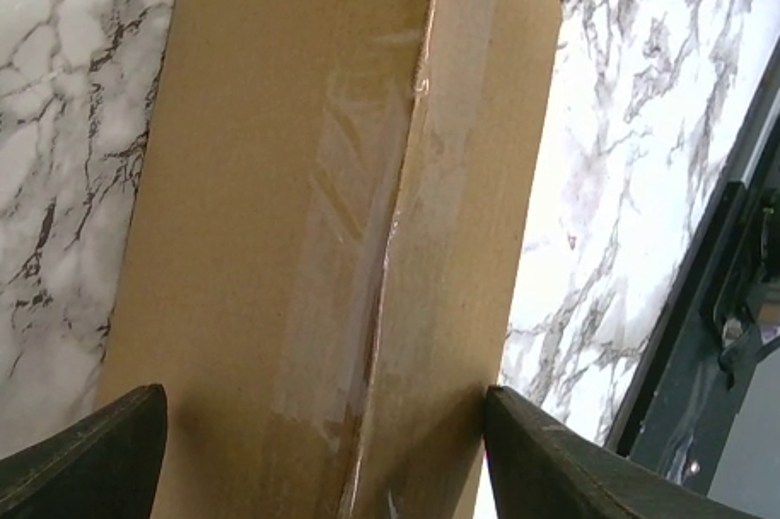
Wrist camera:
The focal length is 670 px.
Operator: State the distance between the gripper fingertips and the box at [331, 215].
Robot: I estimate 4.6 cm.
